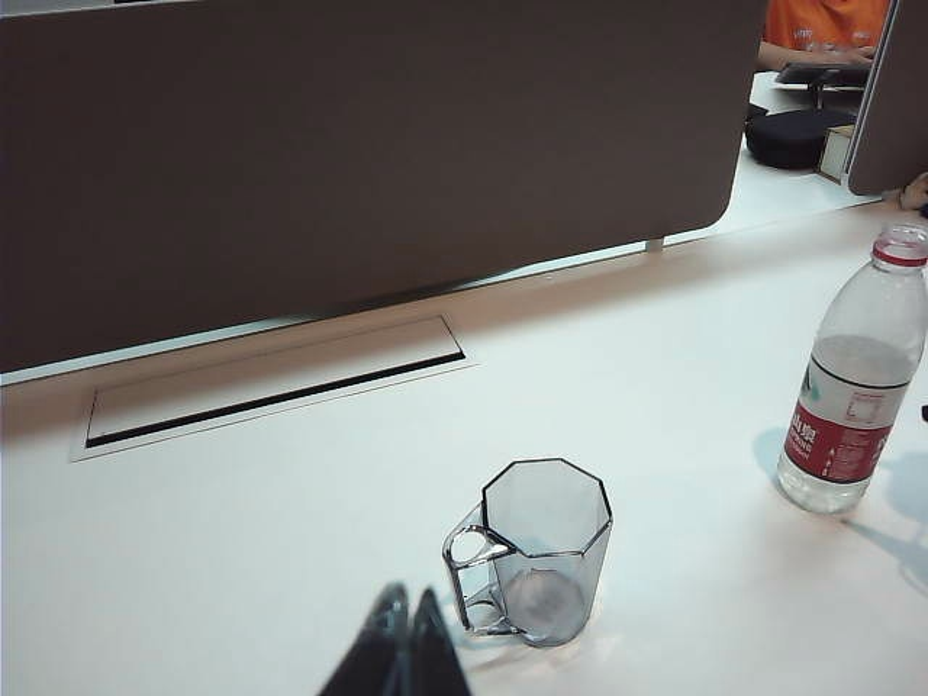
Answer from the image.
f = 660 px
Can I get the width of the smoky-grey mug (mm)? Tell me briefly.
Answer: About 95 millimeters across.
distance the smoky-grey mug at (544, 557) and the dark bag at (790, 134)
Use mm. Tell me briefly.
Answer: Approximately 983 millimeters.
